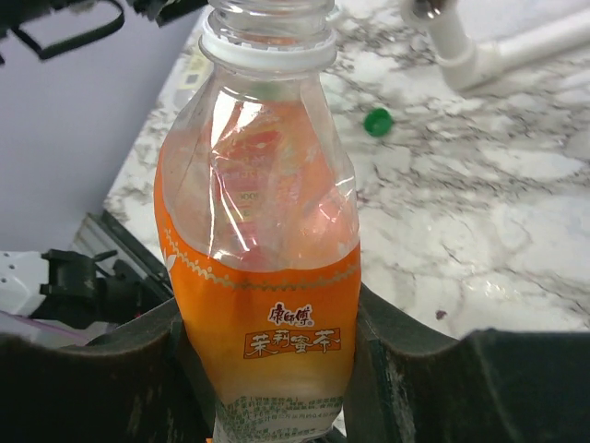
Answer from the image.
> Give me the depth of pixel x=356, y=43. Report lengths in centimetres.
45.8cm
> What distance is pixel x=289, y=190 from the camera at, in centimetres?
9.6cm
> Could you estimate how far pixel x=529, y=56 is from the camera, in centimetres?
31.5cm
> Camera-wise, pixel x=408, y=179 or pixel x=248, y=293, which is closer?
pixel x=248, y=293
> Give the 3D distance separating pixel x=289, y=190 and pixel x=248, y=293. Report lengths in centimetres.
2.9cm
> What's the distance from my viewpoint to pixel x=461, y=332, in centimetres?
30.0cm
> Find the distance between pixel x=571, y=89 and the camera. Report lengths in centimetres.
30.4cm
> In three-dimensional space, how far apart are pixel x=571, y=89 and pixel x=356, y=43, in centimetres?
24.9cm
